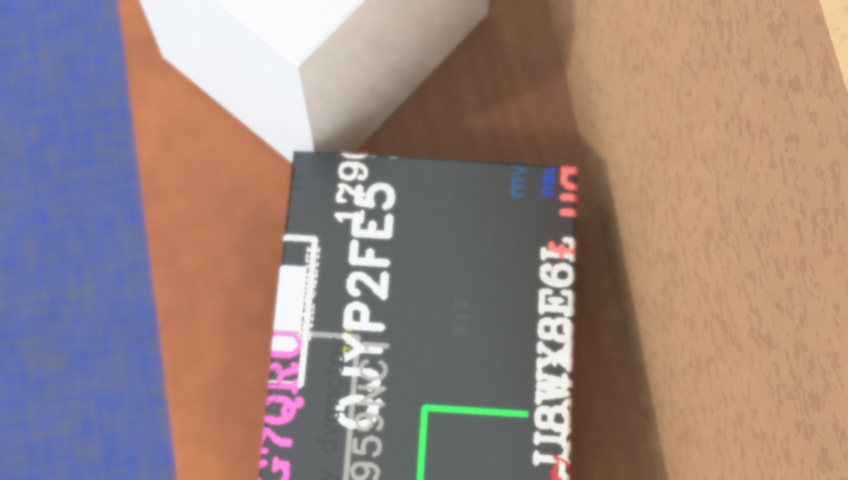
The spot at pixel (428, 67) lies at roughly 0.35 metres from the camera.
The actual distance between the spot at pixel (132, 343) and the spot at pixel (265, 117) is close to 0.76 metres.
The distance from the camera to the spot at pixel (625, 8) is 0.27 metres.
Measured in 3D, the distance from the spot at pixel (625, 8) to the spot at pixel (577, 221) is 0.08 metres.
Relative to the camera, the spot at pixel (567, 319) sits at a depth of 0.30 metres.
